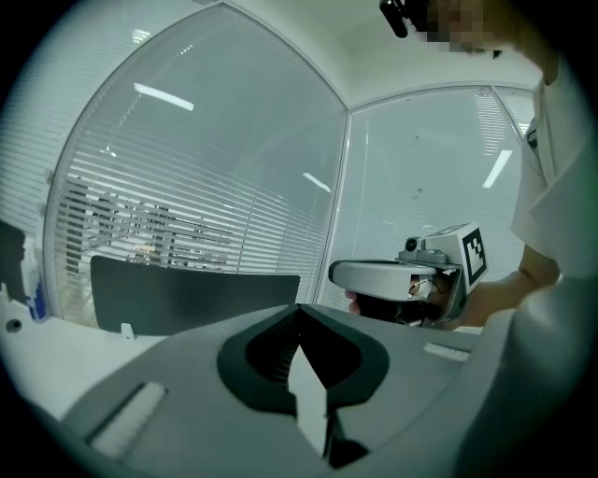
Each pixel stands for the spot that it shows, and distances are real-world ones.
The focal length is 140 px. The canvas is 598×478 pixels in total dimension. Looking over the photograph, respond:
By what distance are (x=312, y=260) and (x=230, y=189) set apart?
1.739 feet

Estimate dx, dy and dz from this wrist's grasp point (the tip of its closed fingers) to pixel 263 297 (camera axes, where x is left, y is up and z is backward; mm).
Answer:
(168, -204, -446)

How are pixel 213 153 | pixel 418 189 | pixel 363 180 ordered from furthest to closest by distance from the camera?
pixel 363 180 → pixel 418 189 → pixel 213 153

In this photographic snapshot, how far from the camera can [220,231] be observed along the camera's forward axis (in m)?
0.440

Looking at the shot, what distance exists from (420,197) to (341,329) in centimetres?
66.2

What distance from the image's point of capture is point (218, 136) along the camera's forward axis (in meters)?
0.371

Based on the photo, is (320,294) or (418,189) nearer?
(418,189)

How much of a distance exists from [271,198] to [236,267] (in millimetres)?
303

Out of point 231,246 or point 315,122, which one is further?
point 315,122

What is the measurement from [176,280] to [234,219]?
0.903ft

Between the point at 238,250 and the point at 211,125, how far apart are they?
17.60 inches

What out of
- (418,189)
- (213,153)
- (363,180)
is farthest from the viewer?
(363,180)

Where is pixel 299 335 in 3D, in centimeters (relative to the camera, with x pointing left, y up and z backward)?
(0.2, -7.8, -9.8)

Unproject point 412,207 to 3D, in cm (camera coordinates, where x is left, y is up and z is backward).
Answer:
(-46.2, 12.0, -49.8)

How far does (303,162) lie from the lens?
0.653 meters

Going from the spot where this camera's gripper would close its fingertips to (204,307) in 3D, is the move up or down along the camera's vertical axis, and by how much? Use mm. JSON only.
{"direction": "down", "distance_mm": 188}

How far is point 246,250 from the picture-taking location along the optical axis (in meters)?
0.513

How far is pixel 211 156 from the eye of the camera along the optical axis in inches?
14.69

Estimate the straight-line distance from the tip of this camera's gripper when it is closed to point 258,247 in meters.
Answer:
0.471

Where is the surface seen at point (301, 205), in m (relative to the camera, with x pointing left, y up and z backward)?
(0.003, 0.148, -0.671)

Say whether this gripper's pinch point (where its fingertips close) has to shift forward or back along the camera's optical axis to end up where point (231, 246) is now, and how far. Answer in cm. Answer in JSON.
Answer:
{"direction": "forward", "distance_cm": 36.3}

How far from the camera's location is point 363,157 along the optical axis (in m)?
0.671

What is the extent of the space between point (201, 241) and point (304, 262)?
47.9 cm

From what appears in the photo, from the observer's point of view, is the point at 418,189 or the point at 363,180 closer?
the point at 418,189

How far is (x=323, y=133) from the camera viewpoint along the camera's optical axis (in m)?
0.733

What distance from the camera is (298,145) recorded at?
616 millimetres

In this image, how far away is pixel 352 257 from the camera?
2.113ft
